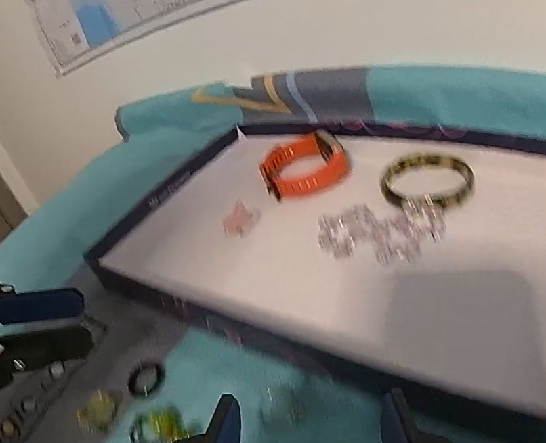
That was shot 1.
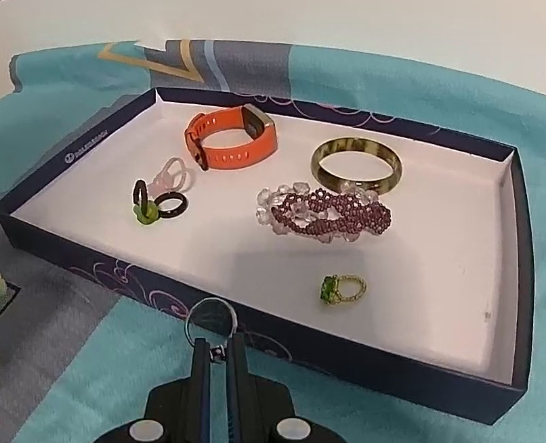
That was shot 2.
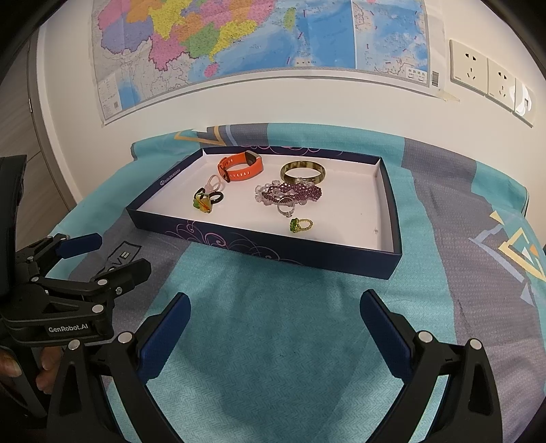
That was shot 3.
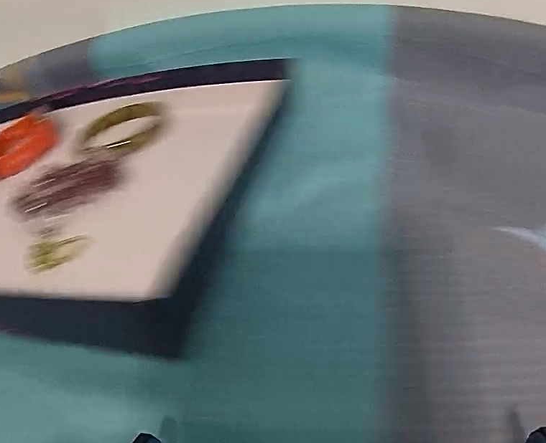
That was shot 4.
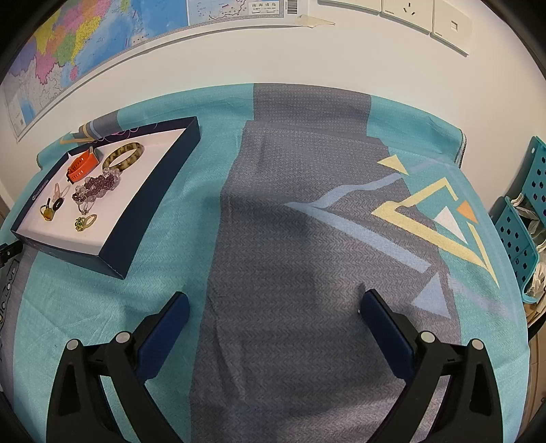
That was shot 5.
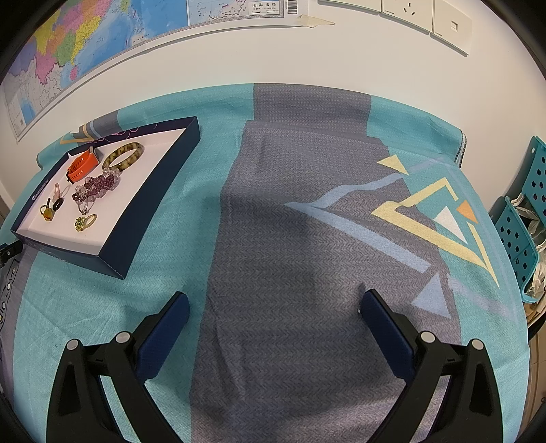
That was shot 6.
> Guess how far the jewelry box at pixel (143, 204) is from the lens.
13.6 cm.
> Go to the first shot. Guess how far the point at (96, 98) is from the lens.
69.5 cm.
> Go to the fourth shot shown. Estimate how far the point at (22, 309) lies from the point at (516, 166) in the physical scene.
22.5 cm.
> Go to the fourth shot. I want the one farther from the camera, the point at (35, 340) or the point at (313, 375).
The point at (35, 340).
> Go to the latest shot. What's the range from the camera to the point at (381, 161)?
19.1 cm.
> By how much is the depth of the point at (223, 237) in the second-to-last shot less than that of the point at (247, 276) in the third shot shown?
3.1 cm.
